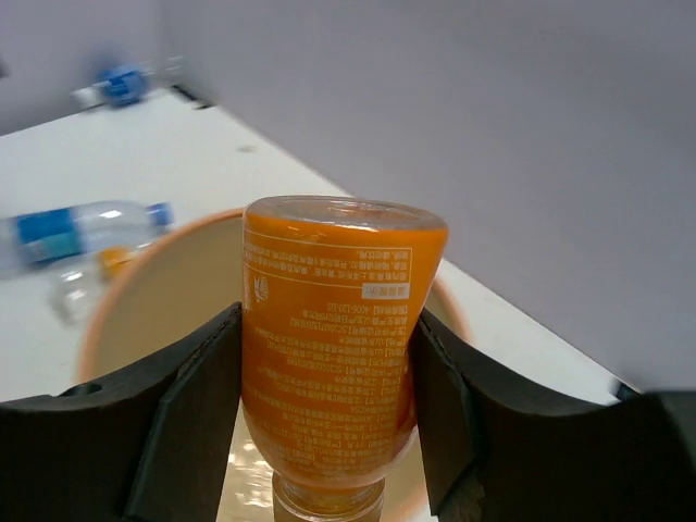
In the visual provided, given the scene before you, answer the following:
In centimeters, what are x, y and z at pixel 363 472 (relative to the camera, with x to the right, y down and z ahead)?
(0.4, 5.8, 12.0)

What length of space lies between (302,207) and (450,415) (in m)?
0.07

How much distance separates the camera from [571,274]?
0.58m

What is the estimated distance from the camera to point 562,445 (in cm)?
4.8

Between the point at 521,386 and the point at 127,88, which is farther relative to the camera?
the point at 127,88

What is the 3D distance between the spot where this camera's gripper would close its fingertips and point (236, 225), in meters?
0.21

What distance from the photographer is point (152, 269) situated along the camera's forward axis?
0.29 metres

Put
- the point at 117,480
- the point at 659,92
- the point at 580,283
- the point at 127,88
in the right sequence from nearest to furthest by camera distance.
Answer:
1. the point at 117,480
2. the point at 659,92
3. the point at 580,283
4. the point at 127,88

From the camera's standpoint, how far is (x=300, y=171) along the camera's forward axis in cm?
77.9

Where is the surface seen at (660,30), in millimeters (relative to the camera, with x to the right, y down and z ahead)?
(299, -226, 404)

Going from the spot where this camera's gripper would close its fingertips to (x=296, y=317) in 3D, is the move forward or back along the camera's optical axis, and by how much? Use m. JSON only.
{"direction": "back", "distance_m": 0.039}

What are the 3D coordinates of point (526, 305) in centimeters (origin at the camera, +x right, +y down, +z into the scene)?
(27.1, 5.7, 64.4)

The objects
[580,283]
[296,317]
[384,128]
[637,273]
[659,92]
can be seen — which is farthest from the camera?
[384,128]

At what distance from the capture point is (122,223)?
1.875 feet

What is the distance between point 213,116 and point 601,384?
81.8cm

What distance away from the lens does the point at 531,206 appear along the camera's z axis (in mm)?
565

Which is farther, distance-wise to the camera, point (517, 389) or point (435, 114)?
point (435, 114)

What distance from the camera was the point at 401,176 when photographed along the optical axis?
67.4 cm

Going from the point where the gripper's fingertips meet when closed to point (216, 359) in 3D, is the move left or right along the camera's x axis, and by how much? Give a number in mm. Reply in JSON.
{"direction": "left", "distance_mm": 26}

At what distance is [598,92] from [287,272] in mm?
491

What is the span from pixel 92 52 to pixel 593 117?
2.748ft

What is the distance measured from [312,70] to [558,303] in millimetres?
521

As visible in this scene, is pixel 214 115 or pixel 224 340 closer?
pixel 224 340

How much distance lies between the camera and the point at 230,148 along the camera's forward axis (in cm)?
78.6

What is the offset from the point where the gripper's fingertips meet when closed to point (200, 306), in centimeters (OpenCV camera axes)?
(-11.6, 1.5, 20.2)

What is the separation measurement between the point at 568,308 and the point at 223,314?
0.59 metres

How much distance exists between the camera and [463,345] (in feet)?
0.34
